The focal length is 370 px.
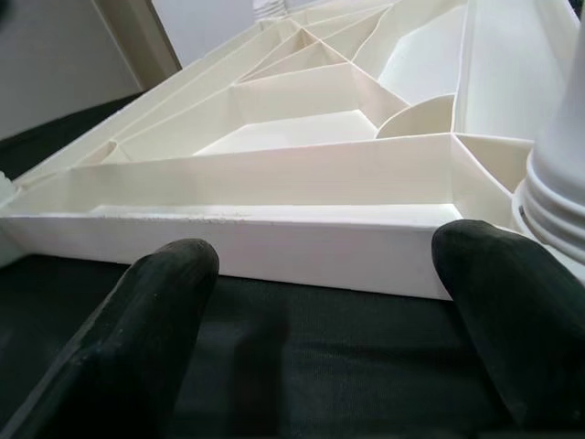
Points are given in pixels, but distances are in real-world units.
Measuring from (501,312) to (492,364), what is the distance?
1.3 cm

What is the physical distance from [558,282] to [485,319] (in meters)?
0.019

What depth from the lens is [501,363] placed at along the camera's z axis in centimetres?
7.4

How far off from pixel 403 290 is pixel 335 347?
0.032 m

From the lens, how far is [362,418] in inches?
4.34

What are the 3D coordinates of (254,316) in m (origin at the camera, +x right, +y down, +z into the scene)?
(-0.015, 0.042, 0.147)

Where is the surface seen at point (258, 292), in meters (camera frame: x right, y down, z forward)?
(-0.014, 0.034, 0.156)

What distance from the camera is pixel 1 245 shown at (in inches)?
9.04

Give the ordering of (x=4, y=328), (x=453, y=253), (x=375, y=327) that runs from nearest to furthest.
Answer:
1. (x=453, y=253)
2. (x=375, y=327)
3. (x=4, y=328)

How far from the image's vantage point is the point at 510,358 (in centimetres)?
7.1

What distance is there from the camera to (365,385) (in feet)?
0.387

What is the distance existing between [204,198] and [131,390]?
160 mm

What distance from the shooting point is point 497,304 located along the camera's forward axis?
0.074 m

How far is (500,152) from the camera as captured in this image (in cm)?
11.6

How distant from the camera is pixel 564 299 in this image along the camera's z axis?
0.060 metres

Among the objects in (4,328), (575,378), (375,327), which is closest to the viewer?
(575,378)

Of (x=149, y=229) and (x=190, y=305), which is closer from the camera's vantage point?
(x=190, y=305)

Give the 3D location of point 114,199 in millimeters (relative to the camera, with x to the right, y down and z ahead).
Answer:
(-118, -8, 245)

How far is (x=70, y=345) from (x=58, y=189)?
0.224 m

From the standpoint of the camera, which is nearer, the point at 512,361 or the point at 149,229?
the point at 512,361

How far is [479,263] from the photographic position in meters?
0.079

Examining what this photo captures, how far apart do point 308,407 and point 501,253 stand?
3.12 inches

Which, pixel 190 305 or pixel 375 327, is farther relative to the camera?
pixel 375 327
